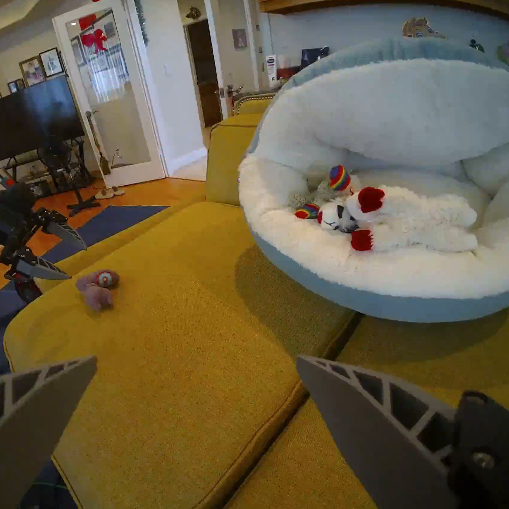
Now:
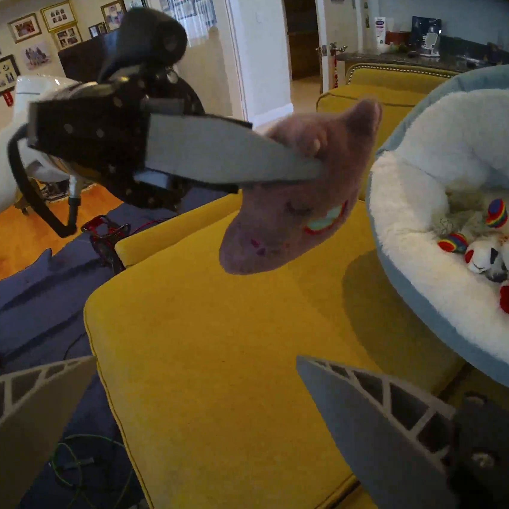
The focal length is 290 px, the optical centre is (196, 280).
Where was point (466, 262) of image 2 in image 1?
[319, 222]
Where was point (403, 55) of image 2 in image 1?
hidden
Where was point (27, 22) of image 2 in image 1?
out of view
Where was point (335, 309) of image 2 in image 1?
[230, 291]
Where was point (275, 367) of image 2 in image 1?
[180, 346]
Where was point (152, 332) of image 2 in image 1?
[67, 341]
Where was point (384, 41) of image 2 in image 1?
[276, 77]
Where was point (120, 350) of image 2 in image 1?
[37, 363]
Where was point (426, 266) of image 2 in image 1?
[285, 231]
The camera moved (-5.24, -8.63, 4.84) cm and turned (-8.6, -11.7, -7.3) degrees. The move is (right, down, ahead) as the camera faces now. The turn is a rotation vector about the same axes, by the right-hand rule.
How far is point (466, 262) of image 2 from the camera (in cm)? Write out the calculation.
Match in image 1: (319, 222)
Lens distortion: too large to triangulate
Estimated depth ≈ 29.0 cm
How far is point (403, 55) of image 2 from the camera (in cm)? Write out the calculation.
Match in image 1: hidden, so can't triangulate
Estimated depth ≈ 114.6 cm
